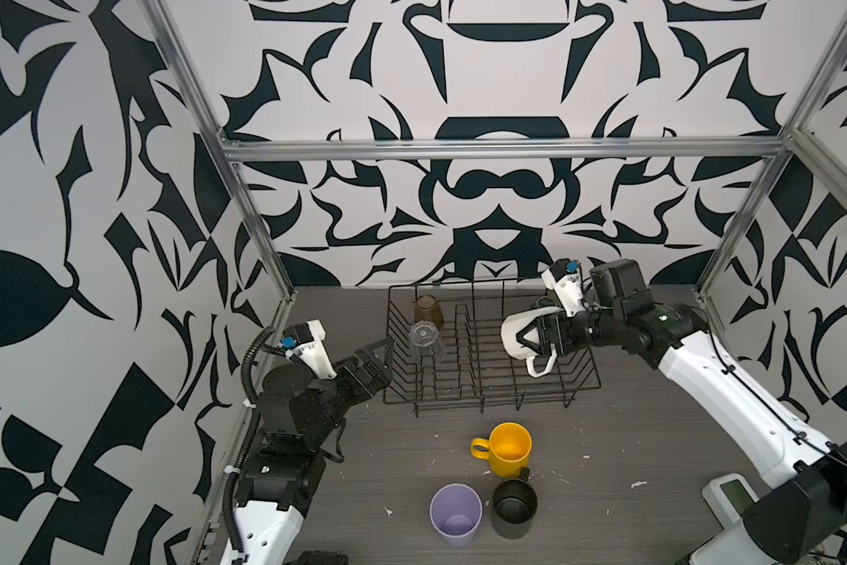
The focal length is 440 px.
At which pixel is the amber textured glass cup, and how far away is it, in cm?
(427, 309), 105.8 cm
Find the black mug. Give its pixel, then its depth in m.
(514, 502), 0.854 m
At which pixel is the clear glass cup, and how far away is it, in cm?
(425, 336), 98.4 cm
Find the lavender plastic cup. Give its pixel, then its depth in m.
(456, 509), 0.735 m
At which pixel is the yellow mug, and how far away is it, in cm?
(507, 448), 91.8 cm
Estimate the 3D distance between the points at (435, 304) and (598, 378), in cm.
41.7
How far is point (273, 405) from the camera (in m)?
0.51
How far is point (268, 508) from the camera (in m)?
0.49
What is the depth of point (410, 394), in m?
0.99
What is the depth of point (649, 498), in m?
0.88
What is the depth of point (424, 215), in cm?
110.8
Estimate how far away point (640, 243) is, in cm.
117.8
